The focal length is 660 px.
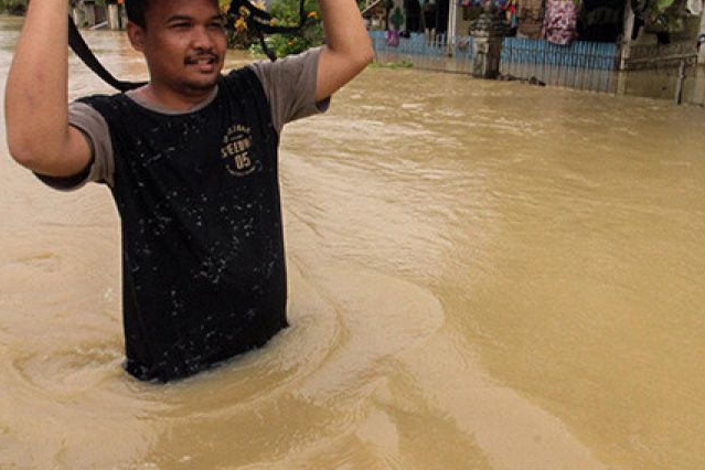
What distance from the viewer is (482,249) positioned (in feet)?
11.1

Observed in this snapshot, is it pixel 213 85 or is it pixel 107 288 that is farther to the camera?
pixel 107 288

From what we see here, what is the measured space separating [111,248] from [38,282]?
19.4 inches

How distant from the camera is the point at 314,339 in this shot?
2.39m

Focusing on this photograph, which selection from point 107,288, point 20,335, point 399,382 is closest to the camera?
point 399,382

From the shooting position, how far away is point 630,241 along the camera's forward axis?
138 inches

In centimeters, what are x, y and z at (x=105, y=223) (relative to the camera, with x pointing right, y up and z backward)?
(-144, 7, -395)

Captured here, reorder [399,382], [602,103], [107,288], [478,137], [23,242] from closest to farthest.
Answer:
[399,382] → [107,288] → [23,242] → [478,137] → [602,103]

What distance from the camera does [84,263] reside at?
3.35 meters

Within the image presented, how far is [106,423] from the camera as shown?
1.93m

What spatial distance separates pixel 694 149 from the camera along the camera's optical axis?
5974 millimetres

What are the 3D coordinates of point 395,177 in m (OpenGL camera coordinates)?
(0.33, 0.44, -4.92)

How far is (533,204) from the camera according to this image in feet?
13.8

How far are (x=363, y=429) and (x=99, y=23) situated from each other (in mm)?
34159

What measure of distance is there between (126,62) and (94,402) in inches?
520

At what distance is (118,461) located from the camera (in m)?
1.78

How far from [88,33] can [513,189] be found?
26454 mm

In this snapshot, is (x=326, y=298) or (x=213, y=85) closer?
(x=213, y=85)

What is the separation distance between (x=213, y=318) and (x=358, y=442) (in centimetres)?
57

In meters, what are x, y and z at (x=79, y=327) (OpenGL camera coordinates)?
(-1.06, -0.35, -2.64)

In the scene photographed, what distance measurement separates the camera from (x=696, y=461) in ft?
5.66

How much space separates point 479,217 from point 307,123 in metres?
3.60

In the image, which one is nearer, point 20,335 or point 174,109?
point 174,109
